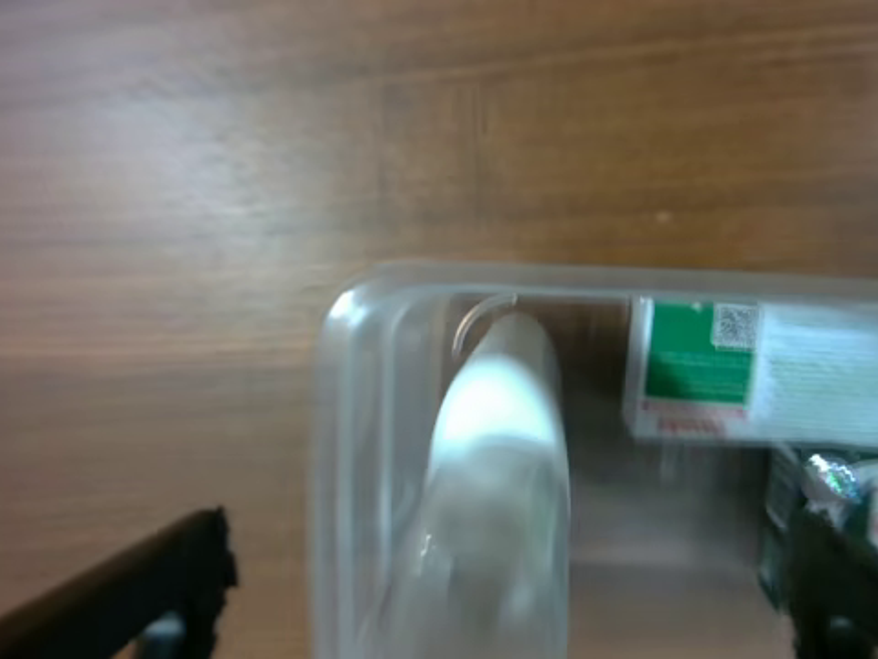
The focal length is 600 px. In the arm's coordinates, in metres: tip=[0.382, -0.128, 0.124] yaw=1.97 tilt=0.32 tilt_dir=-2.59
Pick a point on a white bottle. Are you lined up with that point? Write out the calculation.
White bottle: pixel (478, 592)
Going straight down, the gripper lands at: (525, 370)
Error right in the image ≈ -0.004 m
Error up in the image ≈ -0.007 m
Image right, in the arm's axes = (cos(yaw), sin(yaw)) = (cos(1.97), sin(1.97)) = (-0.389, 0.921)
Image up, in the arm's axes = (-sin(yaw), cos(yaw)) = (-0.921, -0.389)
Move = error right · image right + error up · image up = -0.004 · (-0.389, 0.921) + (-0.007) · (-0.921, -0.389) = (0.008, -0.001) m
New position = tip + move = (0.382, -0.128) + (0.008, -0.001) = (0.390, -0.129) m
Length of the move = √(0.008² + (-0.001)²) = 0.008 m
Lined up (within 0.02 m)? 0.008 < 0.02, so yes
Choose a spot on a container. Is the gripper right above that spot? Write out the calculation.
Container: pixel (668, 496)
Going straight down, the gripper lands at: (525, 370)
Error right in the image ≈ 0.057 m
Error up in the image ≈ -0.050 m
Image right, in the arm's axes = (cos(yaw), sin(yaw)) = (cos(1.97), sin(1.97)) = (-0.389, 0.921)
Image up, in the arm's axes = (-sin(yaw), cos(yaw)) = (-0.921, -0.389)
Move = error right · image right + error up · image up = 0.057 · (-0.389, 0.921) + (-0.050) · (-0.921, -0.389) = (0.024, 0.072) m
New position = tip + move = (0.382, -0.128) + (0.024, 0.072) = (0.406, -0.056) m
Length of the move = √(0.024² + 0.072²) = 0.076 m
Lined up (within 0.02 m)? 0.076 ≥ 0.02, so no
